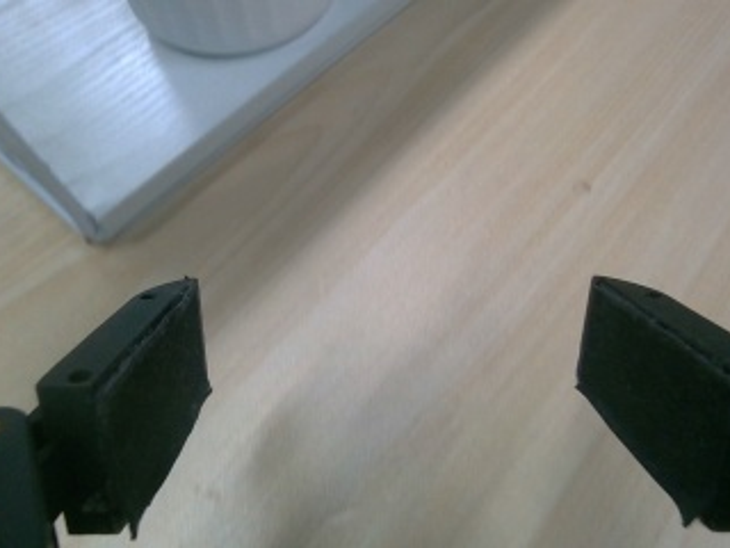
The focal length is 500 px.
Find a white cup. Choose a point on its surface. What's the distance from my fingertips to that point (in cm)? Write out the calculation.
Where the fingertips would meet: pixel (386, 307), depth ≈ 11.4 cm
White cup: pixel (211, 28), depth ≈ 18.7 cm
Forward = object depth − fingertip depth = 18.7 − 11.4 = 7.3 cm
Right of the fingertips ≈ -6.0 cm
Down from the fingertips ≈ -10.1 cm
Straight-line distance = √(forward² + right² + down²) = √(7.3² + (-6.0)² + (-10.1)²) = 13.8 cm
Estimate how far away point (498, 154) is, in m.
0.173
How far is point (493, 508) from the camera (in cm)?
12.1
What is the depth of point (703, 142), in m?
0.172
